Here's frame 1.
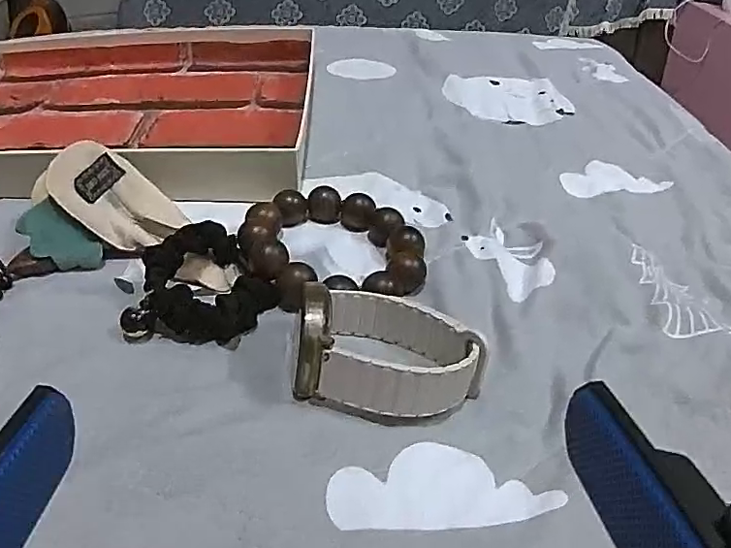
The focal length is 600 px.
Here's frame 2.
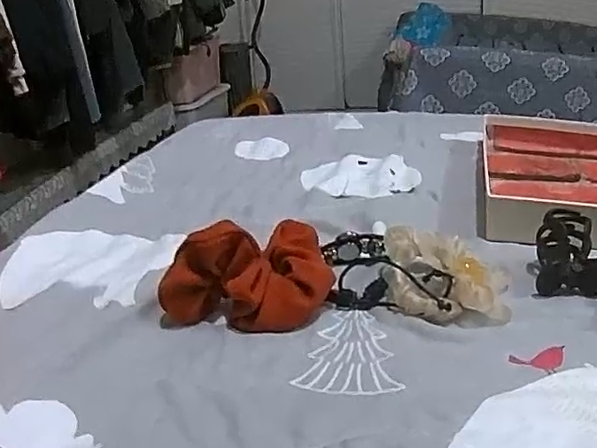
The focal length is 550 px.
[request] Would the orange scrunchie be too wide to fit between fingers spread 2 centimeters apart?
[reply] Yes.
